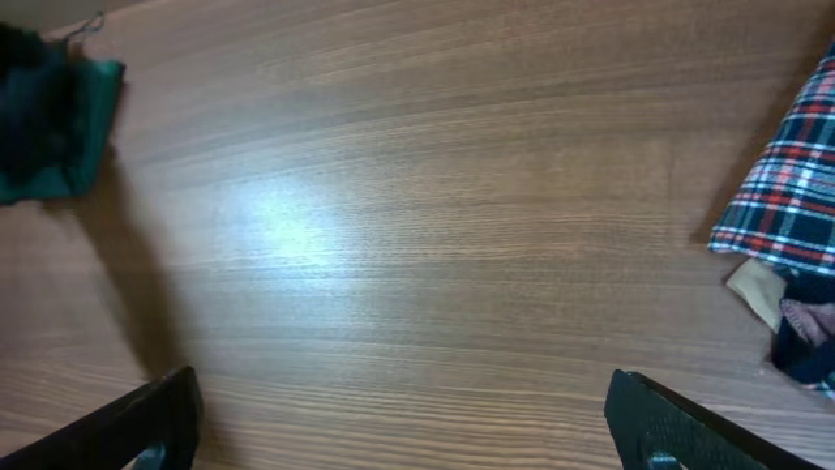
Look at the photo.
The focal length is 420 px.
Give the straight-line distance between the plaid shirt at pixel (x=789, y=184) and the tool tip. I need it in mm. Tell me briefly.
354 millimetres from the fingertips.

